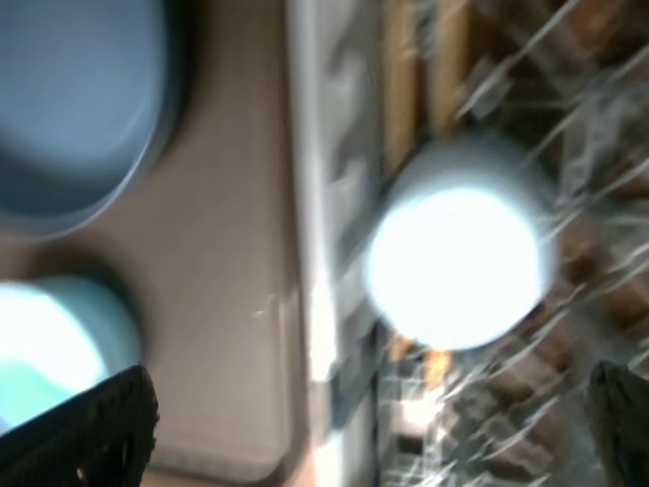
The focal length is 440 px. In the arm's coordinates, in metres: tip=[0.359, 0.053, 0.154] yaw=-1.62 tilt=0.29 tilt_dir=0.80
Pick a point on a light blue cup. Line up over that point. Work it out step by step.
Light blue cup: at (42, 337)
Going straight down, the gripper lands at: (398, 305)
Offset right in the picture ≈ -0.286 m
Offset up in the picture ≈ -0.095 m
Picture right, in the arm's axes = (cos(yaw), sin(yaw)) = (cos(-1.62), sin(-1.62)) = (-0.049, -0.999)
Picture up, in the arm's axes = (-sin(yaw), cos(yaw)) = (0.999, -0.049)
Move = offset right · picture right + offset up · picture up = -0.286 · (-0.049, -0.999) + (-0.095) · (0.999, -0.049) = (-0.081, 0.290) m
Target = tip + move = (0.359, 0.053) + (-0.081, 0.290) = (0.278, 0.343) m
Distance to move = √((-0.081)² + 0.290²) = 0.301 m
Lined up before the move (within 0.02 m)? 0.301 ≥ 0.02, so no
